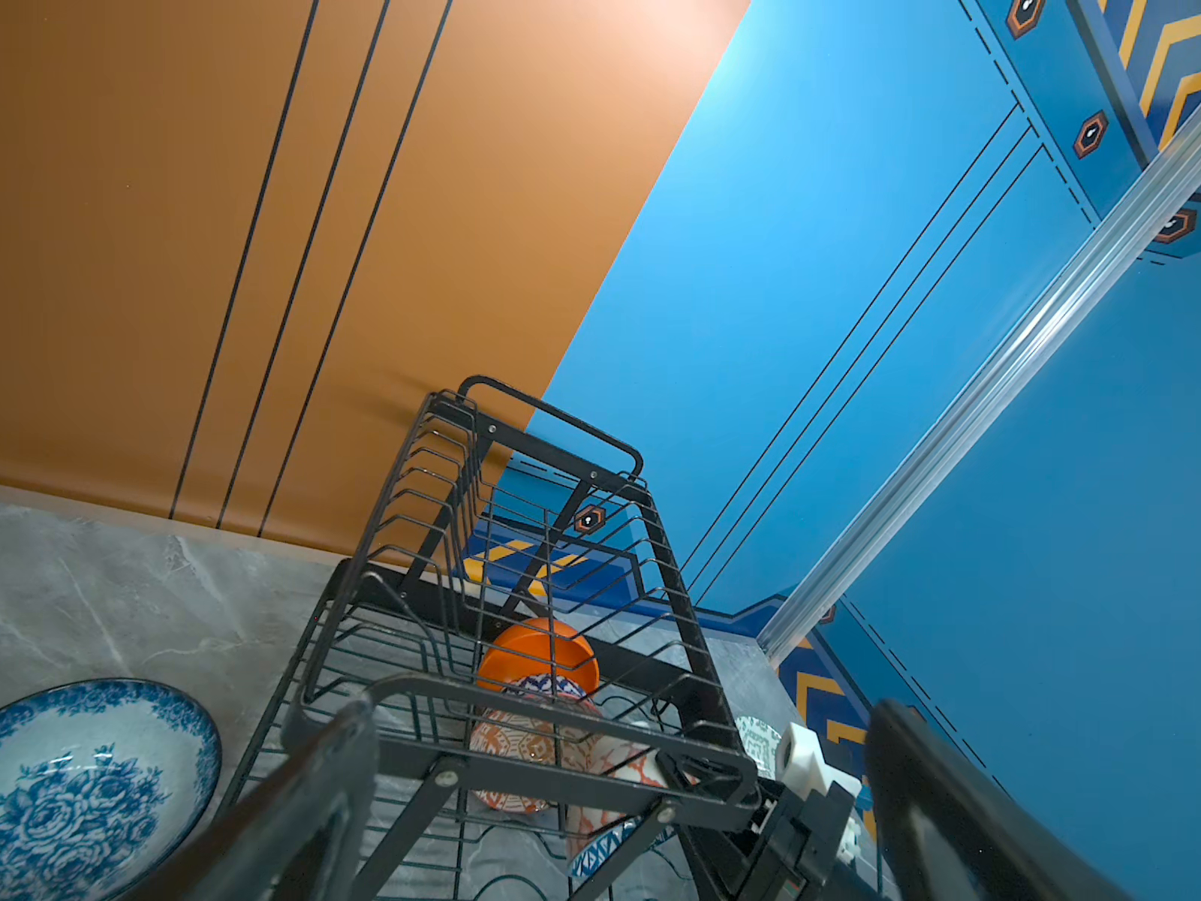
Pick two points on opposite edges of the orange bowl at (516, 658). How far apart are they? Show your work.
Actual size ≈ 9.7 cm
Edge pixels: (486, 653), (593, 656)
Apparent size = √((593 - 486)² + (656 - 653)²) = 107 px
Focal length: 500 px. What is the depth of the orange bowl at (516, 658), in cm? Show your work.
Distance from the camera = focal length × actual size / apparent size = 500 × 9.7 / 107 = 45.3 cm
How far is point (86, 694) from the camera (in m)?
0.296
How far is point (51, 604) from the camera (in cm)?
36.5
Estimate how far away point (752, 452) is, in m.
0.691
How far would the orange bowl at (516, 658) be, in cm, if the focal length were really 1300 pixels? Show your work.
Distance from the camera = focal length × actual size / apparent size = 1300 × 9.7 / 107 = 117.9 cm
